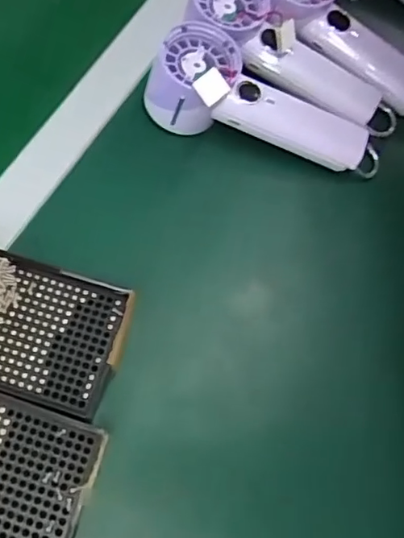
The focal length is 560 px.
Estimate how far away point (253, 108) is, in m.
0.41
